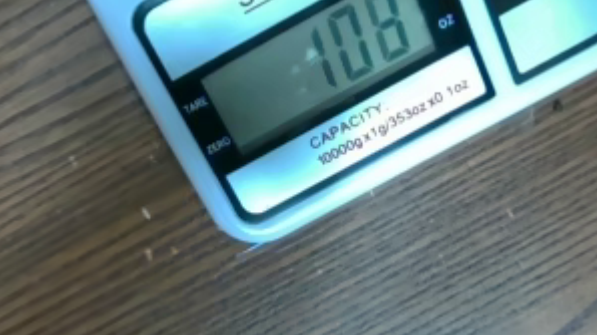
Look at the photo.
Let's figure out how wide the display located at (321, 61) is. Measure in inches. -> 0.8
